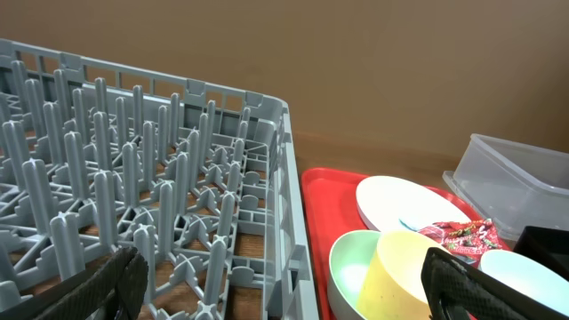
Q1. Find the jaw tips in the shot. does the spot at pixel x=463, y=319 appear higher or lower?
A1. The spot at pixel x=463, y=319 is lower in the shot.

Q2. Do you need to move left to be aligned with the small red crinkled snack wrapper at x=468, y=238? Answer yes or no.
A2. no

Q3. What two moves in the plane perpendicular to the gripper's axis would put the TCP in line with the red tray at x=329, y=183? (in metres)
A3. Move 0.073 metres right and 0.171 metres down.

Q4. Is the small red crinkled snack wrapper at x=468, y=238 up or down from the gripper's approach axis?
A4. Move the gripper down.

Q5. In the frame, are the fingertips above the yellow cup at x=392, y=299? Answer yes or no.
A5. Yes.

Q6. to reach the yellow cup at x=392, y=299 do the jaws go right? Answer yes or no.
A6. yes

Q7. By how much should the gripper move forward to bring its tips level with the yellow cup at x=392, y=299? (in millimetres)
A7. 79 millimetres along the approach axis.

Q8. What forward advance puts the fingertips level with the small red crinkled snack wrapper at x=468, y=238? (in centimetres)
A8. Close to 21.7 centimetres.

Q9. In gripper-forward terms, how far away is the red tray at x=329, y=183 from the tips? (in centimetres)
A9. The red tray at x=329, y=183: 34.1 centimetres.

